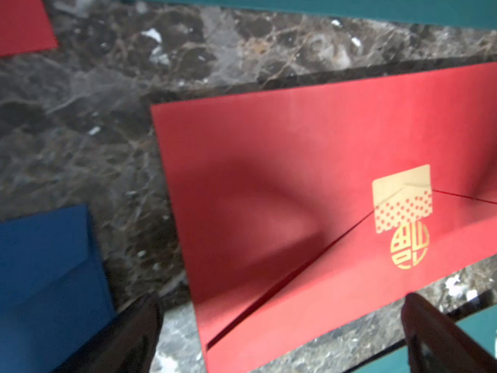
- tool-frame planar end effector move to the navy blue paper envelope located at 18,298: Left by 83 mm / up by 15 mm
- in-plane offset from the tool axis to the red envelope located at 277,160: Right by 1 mm / up by 43 mm
- the red envelope located at 277,160 depth along approach from the gripper tips: 28 mm
